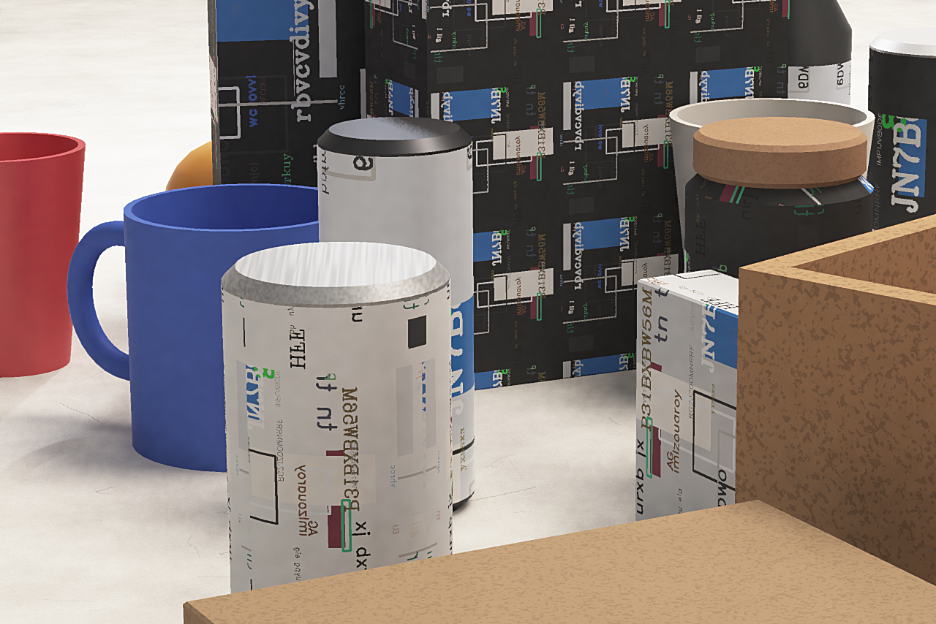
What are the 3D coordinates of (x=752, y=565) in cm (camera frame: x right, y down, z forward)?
(7.4, 6.6, 71.1)

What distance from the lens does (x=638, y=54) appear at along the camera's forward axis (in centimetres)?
110.0

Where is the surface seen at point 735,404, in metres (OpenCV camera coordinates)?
(0.086, 0.030, 0.874)

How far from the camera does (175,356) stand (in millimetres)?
994

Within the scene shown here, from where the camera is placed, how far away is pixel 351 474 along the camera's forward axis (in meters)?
0.77

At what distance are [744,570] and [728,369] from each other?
0.573 feet

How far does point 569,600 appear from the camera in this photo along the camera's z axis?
686mm

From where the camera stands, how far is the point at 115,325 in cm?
121.3

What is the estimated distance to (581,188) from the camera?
1.10 m

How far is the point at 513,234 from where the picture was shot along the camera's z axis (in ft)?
3.59

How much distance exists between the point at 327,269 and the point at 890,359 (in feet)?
0.53

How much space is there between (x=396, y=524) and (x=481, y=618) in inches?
4.08

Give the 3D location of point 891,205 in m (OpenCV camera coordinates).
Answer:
(0.189, -0.047, 1.211)

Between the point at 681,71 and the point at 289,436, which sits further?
the point at 681,71

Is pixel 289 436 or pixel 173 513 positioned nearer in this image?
pixel 289 436

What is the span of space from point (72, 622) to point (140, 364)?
7.06 inches

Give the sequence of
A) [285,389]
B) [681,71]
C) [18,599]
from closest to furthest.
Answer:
1. [285,389]
2. [18,599]
3. [681,71]

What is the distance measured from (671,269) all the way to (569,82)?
0.312 feet

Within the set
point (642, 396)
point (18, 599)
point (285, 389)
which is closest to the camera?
point (285, 389)

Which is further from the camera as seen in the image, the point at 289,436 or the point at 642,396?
the point at 642,396

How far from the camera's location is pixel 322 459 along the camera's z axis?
765 millimetres

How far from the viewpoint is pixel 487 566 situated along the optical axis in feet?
2.34

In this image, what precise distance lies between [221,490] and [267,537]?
0.20 m
